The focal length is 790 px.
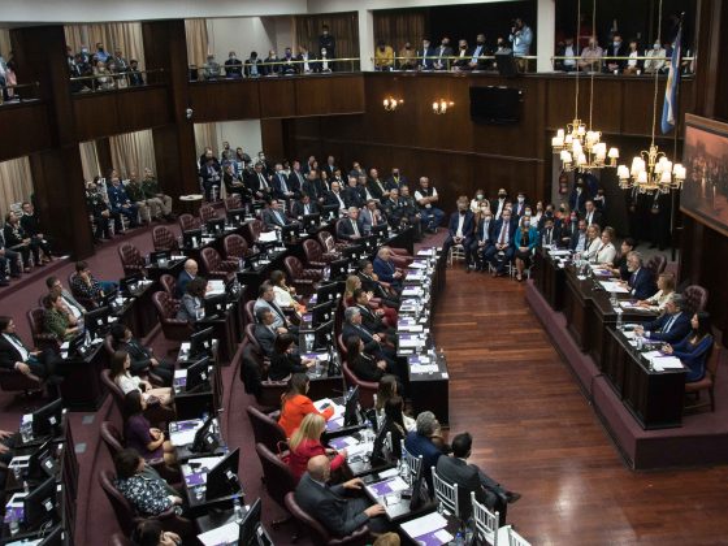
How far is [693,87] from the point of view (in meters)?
11.4

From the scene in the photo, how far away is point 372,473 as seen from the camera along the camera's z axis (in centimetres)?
694

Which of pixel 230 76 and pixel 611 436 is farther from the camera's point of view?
pixel 230 76

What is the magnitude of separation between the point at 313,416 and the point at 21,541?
8.14 feet

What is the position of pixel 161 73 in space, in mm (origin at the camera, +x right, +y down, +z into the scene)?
(-4939, -4875, 19249)

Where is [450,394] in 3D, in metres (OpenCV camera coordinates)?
(1.17, 1.64, 10.67)

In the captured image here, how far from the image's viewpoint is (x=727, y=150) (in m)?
10.1

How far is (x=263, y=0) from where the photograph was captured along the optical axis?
67.6 ft

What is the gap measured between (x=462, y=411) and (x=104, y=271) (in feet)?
26.5

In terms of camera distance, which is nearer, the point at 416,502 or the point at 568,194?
the point at 416,502

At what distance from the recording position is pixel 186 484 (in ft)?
22.3

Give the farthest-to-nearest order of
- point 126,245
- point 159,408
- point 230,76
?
point 230,76 > point 126,245 > point 159,408

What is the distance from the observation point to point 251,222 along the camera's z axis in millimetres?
15883

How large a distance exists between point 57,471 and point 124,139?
16501 mm

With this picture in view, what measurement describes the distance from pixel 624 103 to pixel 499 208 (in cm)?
342

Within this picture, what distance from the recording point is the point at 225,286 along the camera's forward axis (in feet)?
40.1

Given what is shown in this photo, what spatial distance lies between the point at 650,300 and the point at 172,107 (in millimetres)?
12930

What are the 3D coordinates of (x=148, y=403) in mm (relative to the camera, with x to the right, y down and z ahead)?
(-2330, 1415, 8531)

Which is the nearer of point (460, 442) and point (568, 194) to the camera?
point (460, 442)

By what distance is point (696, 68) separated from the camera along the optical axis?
37.2 ft

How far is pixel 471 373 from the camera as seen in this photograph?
11294 millimetres

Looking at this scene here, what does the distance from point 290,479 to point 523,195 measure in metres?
12.0

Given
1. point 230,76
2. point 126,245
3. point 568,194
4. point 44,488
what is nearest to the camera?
point 44,488
